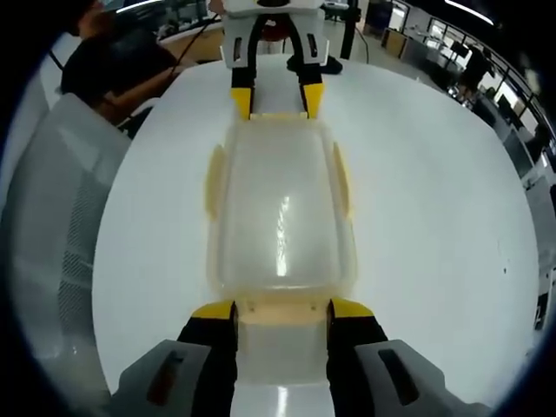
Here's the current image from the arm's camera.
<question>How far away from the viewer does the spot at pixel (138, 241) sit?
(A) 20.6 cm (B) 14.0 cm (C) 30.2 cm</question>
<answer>B</answer>
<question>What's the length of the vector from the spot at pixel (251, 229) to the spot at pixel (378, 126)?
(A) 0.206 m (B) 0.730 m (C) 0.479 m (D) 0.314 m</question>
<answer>A</answer>
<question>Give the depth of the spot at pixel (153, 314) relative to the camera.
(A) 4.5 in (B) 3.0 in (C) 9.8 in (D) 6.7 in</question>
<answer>A</answer>
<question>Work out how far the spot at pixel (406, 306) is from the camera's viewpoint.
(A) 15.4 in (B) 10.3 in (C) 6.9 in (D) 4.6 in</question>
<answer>D</answer>
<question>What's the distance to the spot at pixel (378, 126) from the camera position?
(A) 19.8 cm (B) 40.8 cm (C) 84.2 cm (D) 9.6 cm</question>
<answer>A</answer>
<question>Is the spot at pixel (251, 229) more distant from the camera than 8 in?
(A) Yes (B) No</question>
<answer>B</answer>
